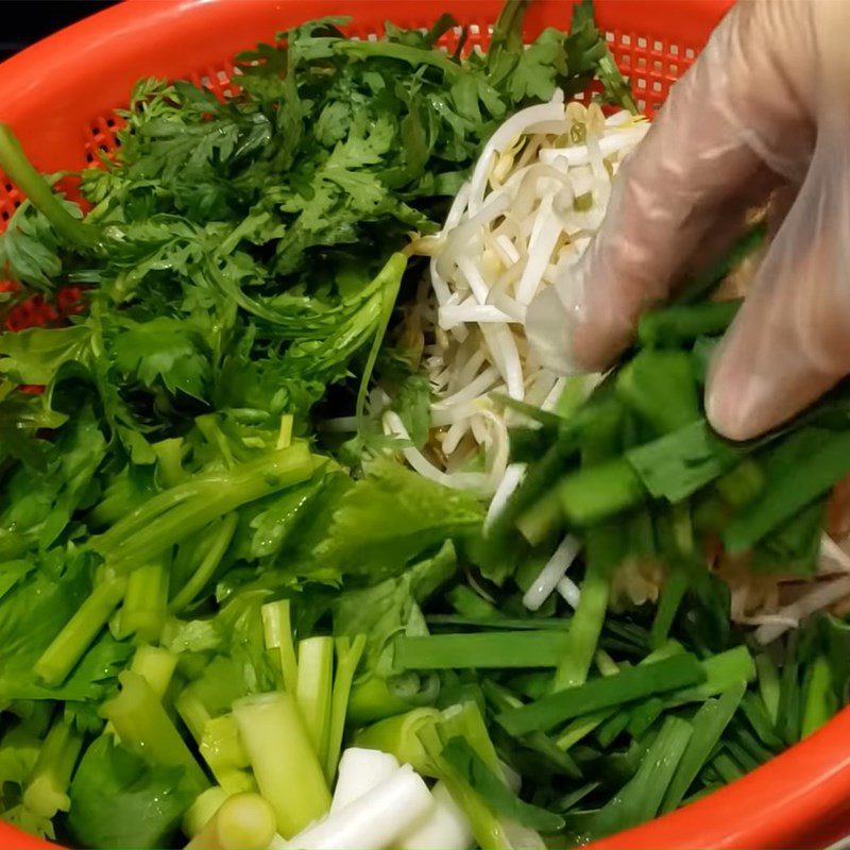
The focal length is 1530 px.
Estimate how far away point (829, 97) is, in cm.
29.3
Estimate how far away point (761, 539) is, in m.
0.327
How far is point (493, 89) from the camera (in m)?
0.422
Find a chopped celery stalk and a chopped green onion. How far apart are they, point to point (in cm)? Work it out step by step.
Chopped celery stalk: pixel (198, 505), depth ≈ 35.9 cm
Chopped green onion: pixel (605, 694), depth ≈ 34.1 cm
Difference across the image ≈ 10.2 cm
Depth difference = 35.9 - 34.1 = 1.8 cm
Distance = √(difference across the image² + depth difference²) = √(10.2² + 1.8²) = 10.4 cm
